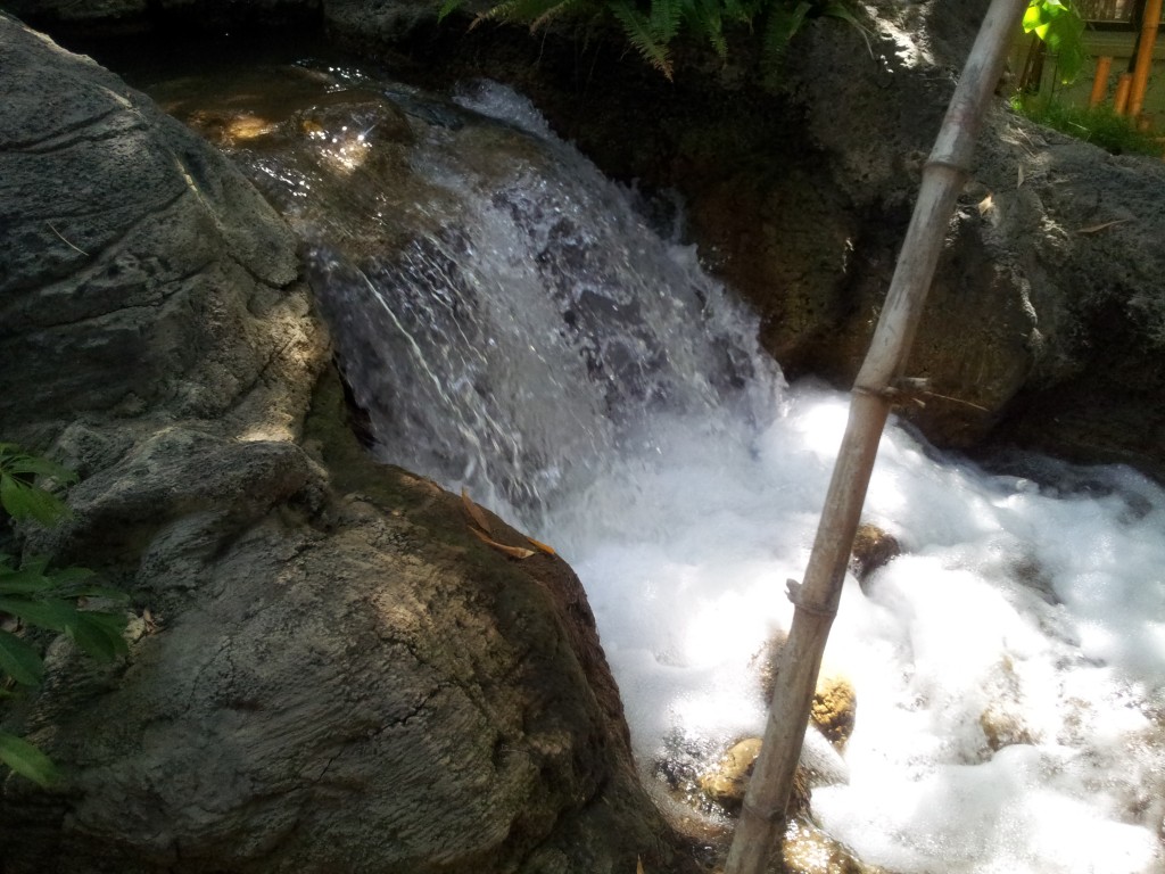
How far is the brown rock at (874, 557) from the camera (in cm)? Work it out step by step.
Edge pixels: (852, 573), (894, 536)
Real span: about 21.3 cm
Apparent span = sqrt((894 - 852)^2 + (573 - 536)^2) = 56 px
Focal length: about 1050 px
Depth = focal length * real span / apparent span = 1050 * 21.3 / 56 = 399.4 cm
